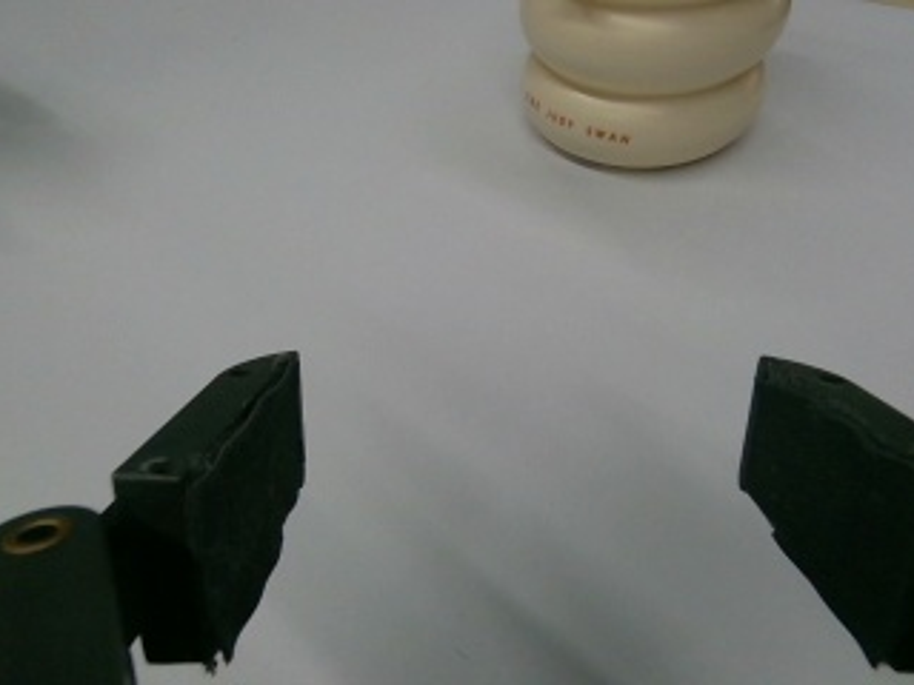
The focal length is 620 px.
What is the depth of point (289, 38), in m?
0.374
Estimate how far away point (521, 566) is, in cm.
15.8
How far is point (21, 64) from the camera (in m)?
0.384
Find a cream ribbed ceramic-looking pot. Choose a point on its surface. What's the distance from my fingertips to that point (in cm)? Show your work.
Where the fingertips would meet: at (511, 378), depth: about 11.2 cm
Cream ribbed ceramic-looking pot: at (646, 72), depth: about 21.8 cm
Forward = object depth - fingertip depth = 21.8 - 11.2 = 10.6 cm
Right of the fingertips: about 5.6 cm
Down from the fingertips: about -10.2 cm
Total distance = sqrt(forward^2 + right^2 + down^2) = sqrt(10.6^2 + 5.6^2 + (-10.2)^2) = 15.7 cm
